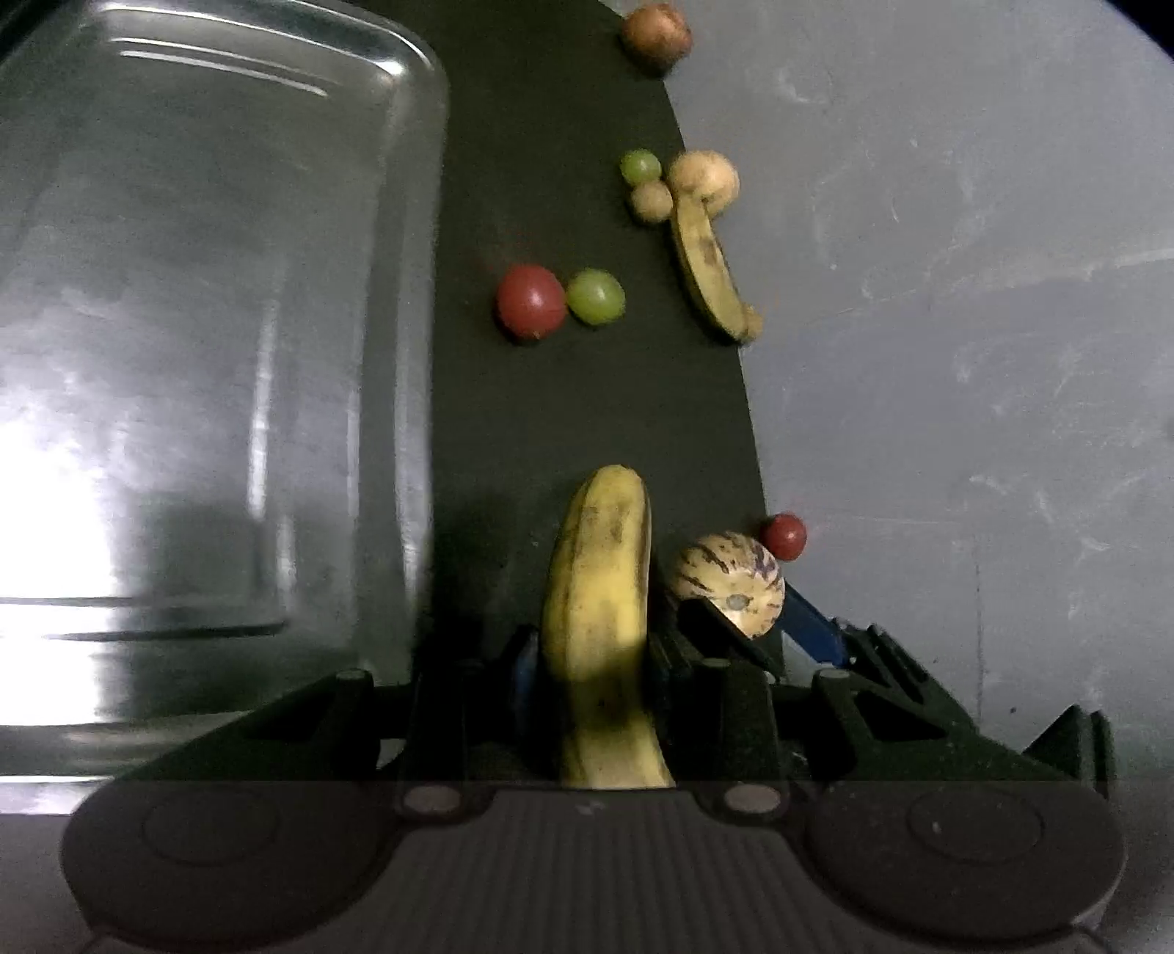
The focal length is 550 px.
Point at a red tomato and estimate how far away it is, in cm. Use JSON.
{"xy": [532, 299], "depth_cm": 19.9}
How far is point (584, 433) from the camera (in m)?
0.242
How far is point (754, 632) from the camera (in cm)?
22.2
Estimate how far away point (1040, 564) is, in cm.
24.9
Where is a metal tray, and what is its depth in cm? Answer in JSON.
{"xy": [221, 177], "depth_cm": 12.6}
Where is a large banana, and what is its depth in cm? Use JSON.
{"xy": [596, 588], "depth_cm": 14.9}
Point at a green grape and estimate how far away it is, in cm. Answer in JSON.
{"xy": [593, 293], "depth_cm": 23.5}
